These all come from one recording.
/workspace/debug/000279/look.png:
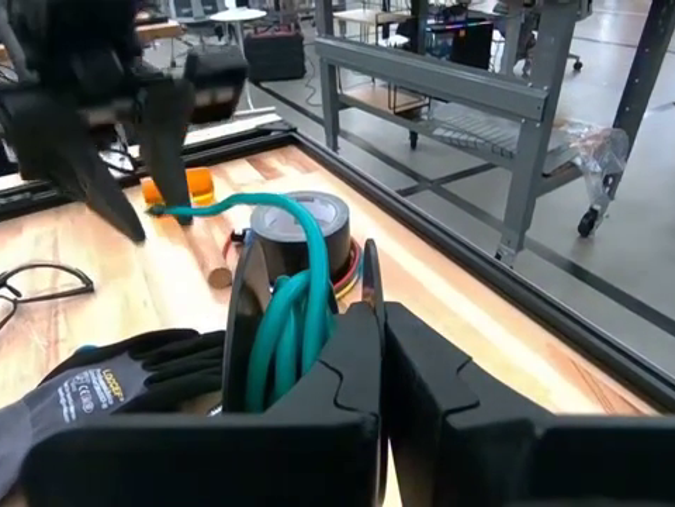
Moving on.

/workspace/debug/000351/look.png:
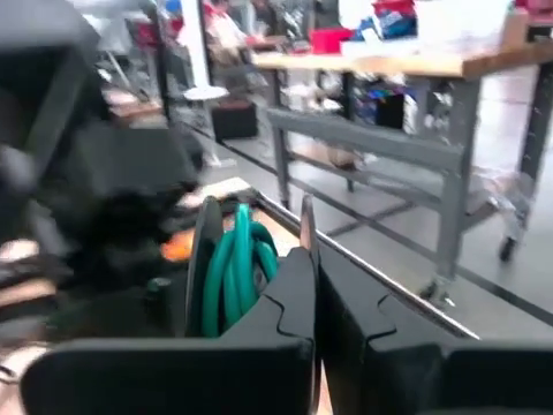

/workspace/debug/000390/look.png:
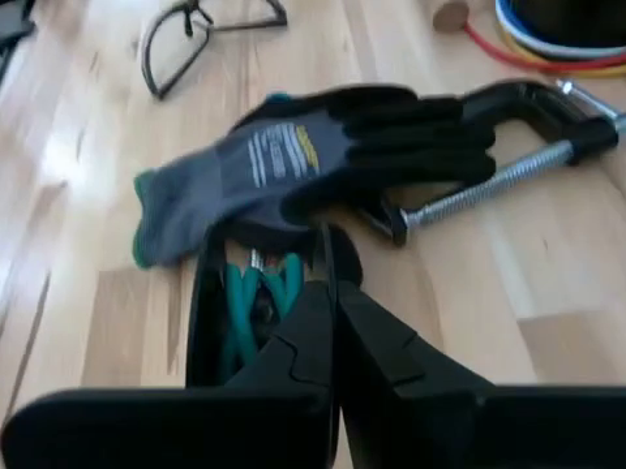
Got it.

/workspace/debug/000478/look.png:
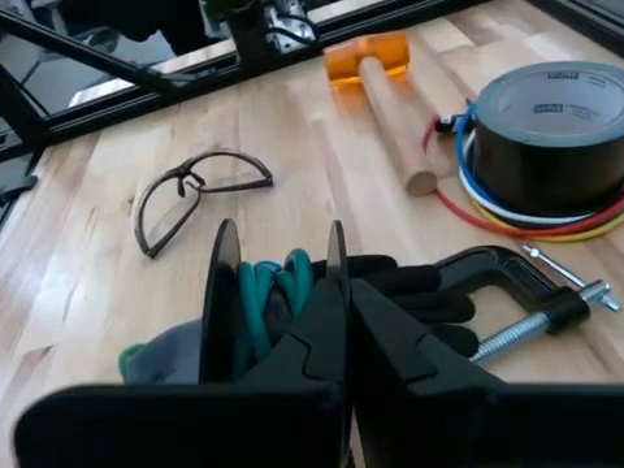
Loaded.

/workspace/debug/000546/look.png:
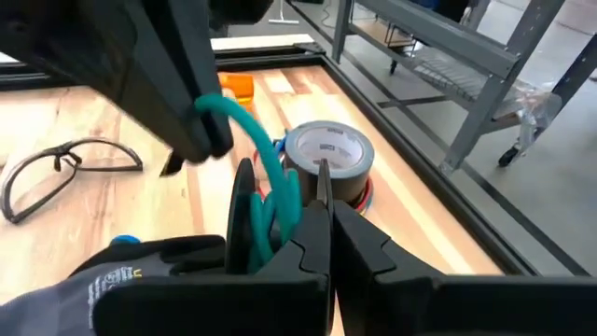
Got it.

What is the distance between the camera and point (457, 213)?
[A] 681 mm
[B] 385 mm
B
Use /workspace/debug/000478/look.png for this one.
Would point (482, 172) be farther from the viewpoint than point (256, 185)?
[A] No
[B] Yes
A
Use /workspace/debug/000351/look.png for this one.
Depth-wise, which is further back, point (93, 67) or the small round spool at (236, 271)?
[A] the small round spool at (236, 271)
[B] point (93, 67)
B
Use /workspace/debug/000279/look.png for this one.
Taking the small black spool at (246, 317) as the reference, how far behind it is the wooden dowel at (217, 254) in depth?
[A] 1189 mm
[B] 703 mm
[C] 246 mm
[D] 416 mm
D
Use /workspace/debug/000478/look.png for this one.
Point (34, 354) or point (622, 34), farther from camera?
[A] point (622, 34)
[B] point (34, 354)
A
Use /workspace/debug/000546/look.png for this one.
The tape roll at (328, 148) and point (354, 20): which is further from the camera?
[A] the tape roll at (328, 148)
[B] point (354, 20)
B
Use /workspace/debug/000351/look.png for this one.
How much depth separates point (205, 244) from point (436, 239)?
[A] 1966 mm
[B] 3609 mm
A
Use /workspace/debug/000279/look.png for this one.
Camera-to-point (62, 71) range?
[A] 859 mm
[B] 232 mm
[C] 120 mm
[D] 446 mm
B
